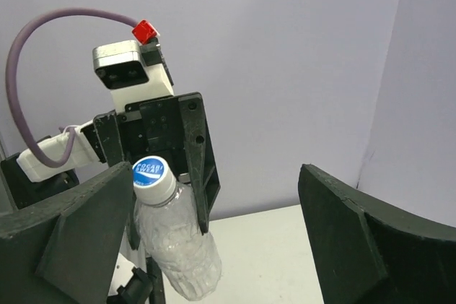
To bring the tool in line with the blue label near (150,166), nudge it left.
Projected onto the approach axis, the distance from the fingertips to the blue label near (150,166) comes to 4.5 centimetres.
